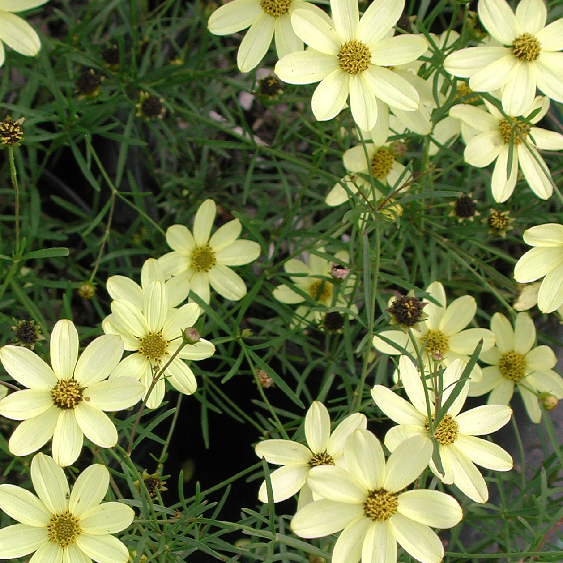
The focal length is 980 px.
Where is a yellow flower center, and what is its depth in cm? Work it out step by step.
Location: (354, 57)
Edge pixels: (354, 74), (355, 39)
Size in pixels = sqrt((355 - 354)**2 + (74 - 39)**2) = 35 px
Actual size ~ 1.1 cm
Distance from the camera = focal length * actual size / size in pixels = 980 * 1.1 / 35 = 30.8 cm
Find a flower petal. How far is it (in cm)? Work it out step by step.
Location: (63, 348)
Edge pixels: (63, 379), (64, 318)
Size in pixels = sqrt((64 - 63)**2 + (379 - 318)**2) = 61 px
Actual size ~ 1.7 cm
Distance from the camera = focal length * actual size / size in pixels = 980 * 1.7 / 61 = 27.3 cm
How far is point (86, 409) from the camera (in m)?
0.265
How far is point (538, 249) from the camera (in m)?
0.296
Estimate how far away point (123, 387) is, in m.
0.262
